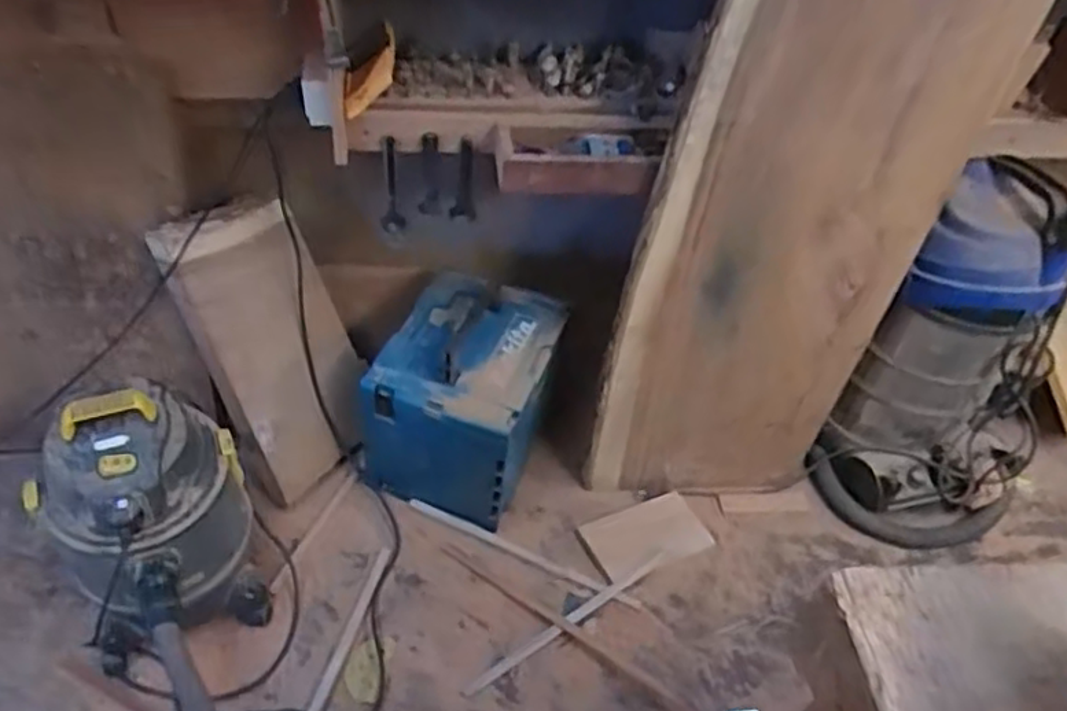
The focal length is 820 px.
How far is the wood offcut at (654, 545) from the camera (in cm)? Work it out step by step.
Opposite edges: (591, 560), (699, 518)
Real size ≈ 23.0 cm
Size in pixels = sqrt((699 - 591)^2 + (560 - 518)^2) = 116 px
Depth = focal length * real size / size in pixels = 820 * 23.0 / 116 = 162.6 cm
